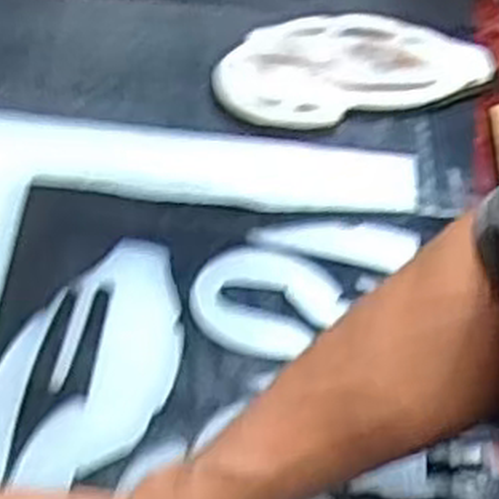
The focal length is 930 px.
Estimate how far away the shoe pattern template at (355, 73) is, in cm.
82.1
